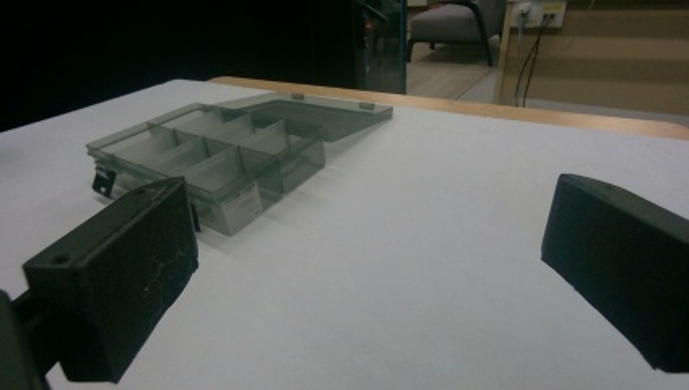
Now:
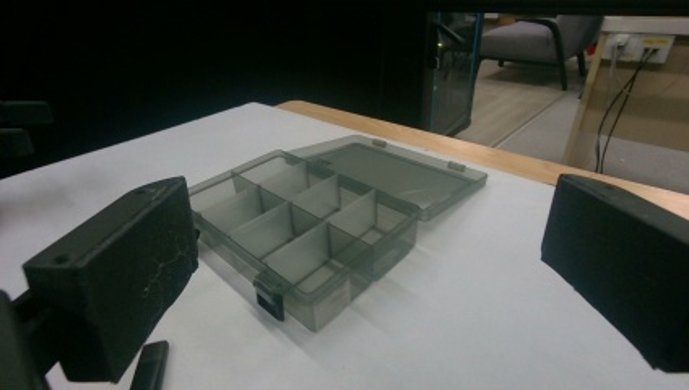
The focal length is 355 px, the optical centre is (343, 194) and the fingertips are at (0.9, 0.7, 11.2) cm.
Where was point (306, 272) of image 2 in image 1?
[219, 185]
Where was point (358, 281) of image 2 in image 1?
[268, 193]
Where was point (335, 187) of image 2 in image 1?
[250, 125]
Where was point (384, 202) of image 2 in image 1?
[294, 131]
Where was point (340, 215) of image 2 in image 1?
[250, 140]
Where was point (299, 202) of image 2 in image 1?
[213, 136]
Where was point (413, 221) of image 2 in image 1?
[318, 140]
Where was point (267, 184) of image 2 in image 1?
[182, 127]
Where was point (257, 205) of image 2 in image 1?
[175, 148]
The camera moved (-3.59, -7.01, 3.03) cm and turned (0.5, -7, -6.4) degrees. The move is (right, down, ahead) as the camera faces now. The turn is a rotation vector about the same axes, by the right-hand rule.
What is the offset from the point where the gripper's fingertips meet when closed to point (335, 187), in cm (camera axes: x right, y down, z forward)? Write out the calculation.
In image 1: (250, 125)
Lens distortion: small
Without the rotation = (250, 125) rotated by (-0.5, 7, 6.4) degrees = (303, 122)
Parallax in y = 122 - 187 = -65 px
Pixels from centre = 122 - 194 = -72 px
Depth = (focal length × move down - pixels from centre × move ahead) / parallax = (355 × (-7.01) - (-72) × 3.03) / (-65) = (-2488.55 - (-218.16)) / (-65) = -2270.39 / (-65) = 34.9 cm
Right of the camera = (x - centre x) × depth / focal length = (335 - 343) × 34.9 / 355 = -0.8 cm
Down from the camera = (y - centre y) × depth / focal length = (187 - 194) × 34.9 / 355 = -0.7 cm
From the fingertips = (right, down, depth) - fingertips = (-0.8, -0.7, 34.9) - (0.9, 0.7, 11.2) = (-1.7, -1.4, 23.7) cm
Would the fingertips close on that exact spot? no
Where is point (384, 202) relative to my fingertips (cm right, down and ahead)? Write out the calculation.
In image 1: (294, 131)
Lens distortion: small
Without the rotation = (294, 131) rotated by (-0.5, 7, 6.4) degrees = (345, 132)
Parallax in y = 132 - 202 = -70 px
Pixels from centre = 132 - 194 = -62 px
Depth = (focal length × move down - pixels from centre × move ahead) / parallax = (355 × (-7.01) - (-62) × 3.03) / (-70) = (-2488.55 - (-187.86)) / (-70) = -2300.69 / (-70) = 32.9 cm
Right of the camera = (x - centre x) × depth / focal length = (384 - 343) × 32.9 / 355 = 3.8 cm
Down from the camera = (y - centre y) × depth / focal length = (202 - 194) × 32.9 / 355 = 0.7 cm
From the fingertips = (right, down, depth) - fingertips = (3.8, 0.7, 32.9) - (0.9, 0.7, 11.2) = (2.9, 0.0, 21.7) cm
Would the fingertips close on that exact spot? no
